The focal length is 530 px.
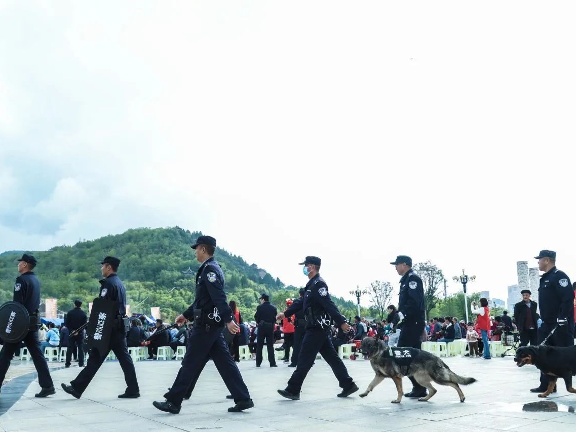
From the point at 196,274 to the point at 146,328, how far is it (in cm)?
2035

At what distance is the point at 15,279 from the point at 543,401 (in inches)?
280

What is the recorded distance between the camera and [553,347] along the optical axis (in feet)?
20.6

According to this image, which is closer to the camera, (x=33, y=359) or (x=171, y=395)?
(x=171, y=395)

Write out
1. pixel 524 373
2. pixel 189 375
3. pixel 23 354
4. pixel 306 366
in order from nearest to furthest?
pixel 189 375
pixel 306 366
pixel 524 373
pixel 23 354

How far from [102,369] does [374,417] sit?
36.7 feet

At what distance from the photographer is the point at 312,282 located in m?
7.18

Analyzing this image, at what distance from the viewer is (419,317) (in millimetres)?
7093

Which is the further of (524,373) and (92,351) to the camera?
(524,373)

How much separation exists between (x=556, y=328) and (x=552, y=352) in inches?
29.7

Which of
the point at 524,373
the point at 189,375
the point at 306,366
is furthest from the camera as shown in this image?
the point at 524,373

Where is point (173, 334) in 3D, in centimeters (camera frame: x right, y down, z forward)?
(-471, 488, 2200)

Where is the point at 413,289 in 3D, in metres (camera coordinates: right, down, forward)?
(1.67, 0.98, 7.04)

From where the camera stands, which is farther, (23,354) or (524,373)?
(23,354)

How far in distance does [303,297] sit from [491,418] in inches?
118

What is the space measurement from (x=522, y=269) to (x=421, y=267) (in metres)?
11.2

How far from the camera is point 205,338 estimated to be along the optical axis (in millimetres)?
5779

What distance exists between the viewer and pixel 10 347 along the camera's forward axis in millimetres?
7286

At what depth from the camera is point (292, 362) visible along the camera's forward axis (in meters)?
13.5

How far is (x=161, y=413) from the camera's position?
19.2ft

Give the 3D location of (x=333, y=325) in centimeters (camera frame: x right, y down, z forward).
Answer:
(61, 148, 717)

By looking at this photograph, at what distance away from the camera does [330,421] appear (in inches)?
202

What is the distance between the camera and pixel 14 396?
25.1ft
